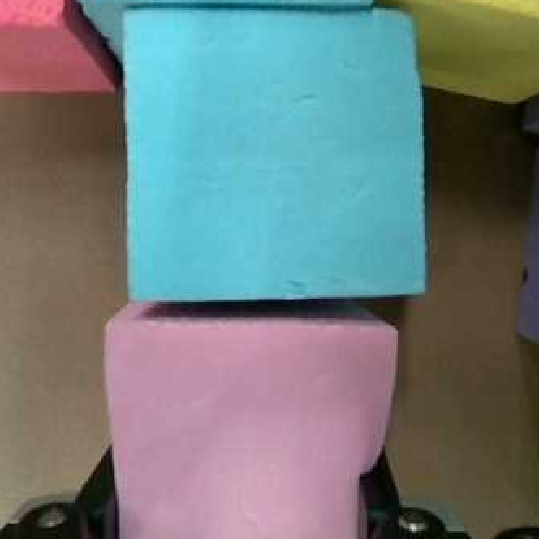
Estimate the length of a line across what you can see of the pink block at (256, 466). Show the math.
Physical size ≈ 5.4 cm
Edge pixels: (114, 466), (372, 466)
Size in pixels = 372 − 114 = 258 px
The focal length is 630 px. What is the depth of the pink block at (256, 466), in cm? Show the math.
Depth = focal length × physical size ÷ size in pixels = 630 × 5.4 ÷ 258 = 13.2 cm
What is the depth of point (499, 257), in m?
0.192
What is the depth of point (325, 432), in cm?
12.9
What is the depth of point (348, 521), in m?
0.132
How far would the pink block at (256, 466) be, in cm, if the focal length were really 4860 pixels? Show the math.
Depth = focal length × physical size ÷ size in pixels = 4860 × 5.4 ÷ 258 = 101.7 cm
